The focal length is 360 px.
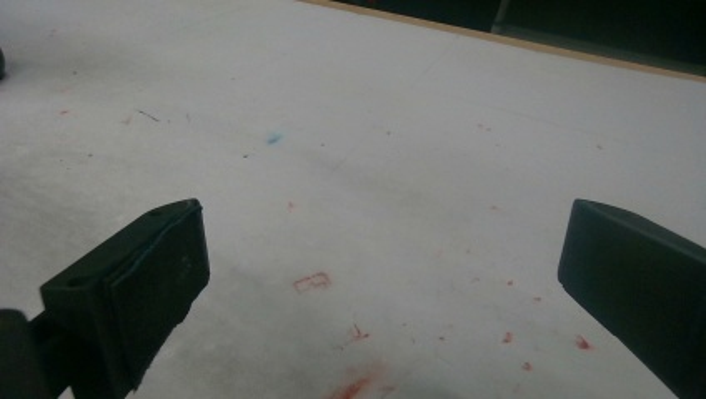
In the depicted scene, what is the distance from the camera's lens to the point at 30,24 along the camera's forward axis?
330 mm

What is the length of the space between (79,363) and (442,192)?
16.7 cm

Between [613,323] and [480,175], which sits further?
[480,175]

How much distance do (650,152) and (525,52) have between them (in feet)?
0.584

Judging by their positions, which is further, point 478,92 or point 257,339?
point 478,92

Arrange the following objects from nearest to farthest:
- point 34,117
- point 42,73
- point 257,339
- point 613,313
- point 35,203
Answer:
1. point 613,313
2. point 257,339
3. point 35,203
4. point 34,117
5. point 42,73

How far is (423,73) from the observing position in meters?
0.308

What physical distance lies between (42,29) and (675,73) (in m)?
0.603

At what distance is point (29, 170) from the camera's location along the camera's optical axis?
0.183 m

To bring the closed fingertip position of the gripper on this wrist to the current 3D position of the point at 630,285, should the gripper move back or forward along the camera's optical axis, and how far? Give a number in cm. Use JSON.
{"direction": "back", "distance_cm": 3.9}

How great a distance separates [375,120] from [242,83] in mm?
107

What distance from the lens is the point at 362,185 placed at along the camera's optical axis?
0.630ft

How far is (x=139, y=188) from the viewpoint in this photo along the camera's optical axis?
17.9 centimetres

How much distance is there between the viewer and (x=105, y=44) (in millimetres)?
308

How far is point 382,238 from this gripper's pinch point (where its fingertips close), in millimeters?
54

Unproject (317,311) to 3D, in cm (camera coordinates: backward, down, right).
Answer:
(-13.6, 4.2, -1.3)

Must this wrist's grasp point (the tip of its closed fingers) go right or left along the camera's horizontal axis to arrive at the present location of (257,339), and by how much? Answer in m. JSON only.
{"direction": "left", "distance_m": 0.042}

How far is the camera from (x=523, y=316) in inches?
5.52

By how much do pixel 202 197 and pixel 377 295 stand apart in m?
0.098

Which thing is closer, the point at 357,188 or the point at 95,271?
the point at 95,271

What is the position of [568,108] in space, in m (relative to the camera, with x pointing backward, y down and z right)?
(-0.279, -0.070, 0.168)

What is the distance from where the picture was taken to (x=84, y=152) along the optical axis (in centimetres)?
19.7

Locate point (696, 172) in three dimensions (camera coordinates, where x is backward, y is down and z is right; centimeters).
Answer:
(-22.7, -1.7, 21.8)

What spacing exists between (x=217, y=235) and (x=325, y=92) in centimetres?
15.0

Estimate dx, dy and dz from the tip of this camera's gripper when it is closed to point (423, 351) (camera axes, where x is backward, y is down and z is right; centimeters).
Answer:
(-1.5, 4.7, 1.6)

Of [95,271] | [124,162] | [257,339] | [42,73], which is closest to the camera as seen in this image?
[95,271]

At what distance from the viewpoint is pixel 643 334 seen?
71mm
